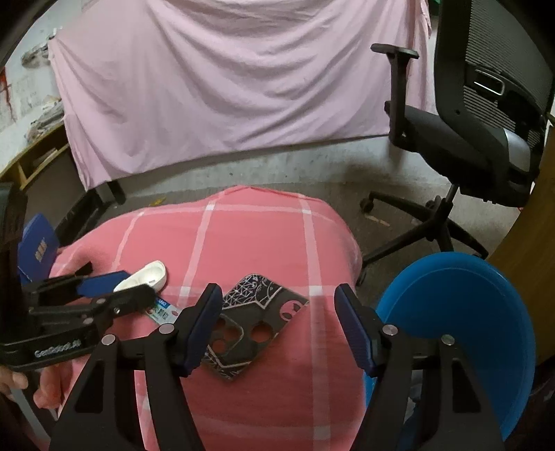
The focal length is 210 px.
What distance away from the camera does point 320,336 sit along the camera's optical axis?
12.0 centimetres

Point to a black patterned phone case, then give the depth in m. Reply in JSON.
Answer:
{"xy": [256, 318], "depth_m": 0.126}

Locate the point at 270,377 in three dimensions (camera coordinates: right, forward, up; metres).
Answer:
(-0.003, 0.101, -0.083)

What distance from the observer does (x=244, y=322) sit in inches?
4.90

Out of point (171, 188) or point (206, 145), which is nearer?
point (206, 145)

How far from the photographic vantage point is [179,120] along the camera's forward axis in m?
0.803

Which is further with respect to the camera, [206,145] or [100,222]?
[100,222]

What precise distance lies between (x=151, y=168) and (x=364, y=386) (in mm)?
1197

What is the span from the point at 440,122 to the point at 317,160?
0.661 meters

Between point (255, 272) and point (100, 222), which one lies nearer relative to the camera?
point (255, 272)

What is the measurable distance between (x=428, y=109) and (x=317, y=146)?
0.564m

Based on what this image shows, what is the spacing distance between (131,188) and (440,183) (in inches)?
74.08

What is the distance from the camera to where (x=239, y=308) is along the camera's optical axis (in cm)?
13.2

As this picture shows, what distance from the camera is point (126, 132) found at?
79.4 centimetres

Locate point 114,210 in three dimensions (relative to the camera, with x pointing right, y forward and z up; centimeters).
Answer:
(-106.9, 111.4, 14.2)

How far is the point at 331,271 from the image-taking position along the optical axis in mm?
160

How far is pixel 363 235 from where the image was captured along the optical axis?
2.648 feet

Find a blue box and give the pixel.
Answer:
(36, 248)

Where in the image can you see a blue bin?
(461,333)

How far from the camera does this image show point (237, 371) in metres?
0.100

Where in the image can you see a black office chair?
(486, 115)
